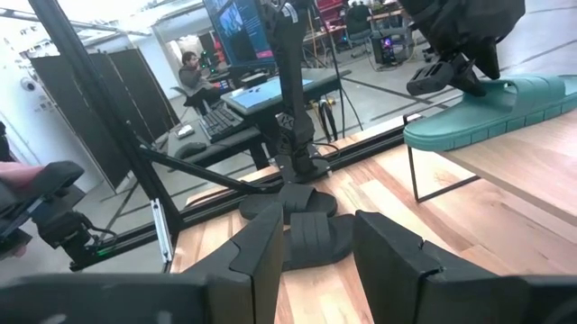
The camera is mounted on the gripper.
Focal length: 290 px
Suppose the frame were flipped horizontally; would the teal slide at (526, 99) then be rightward of the black slide at (317, 238)?
=> no
As a shutter curtain closes across the frame starting from the left, which is hidden last, the teal slide at (526, 99) or the black slide at (317, 238)?
=> the teal slide
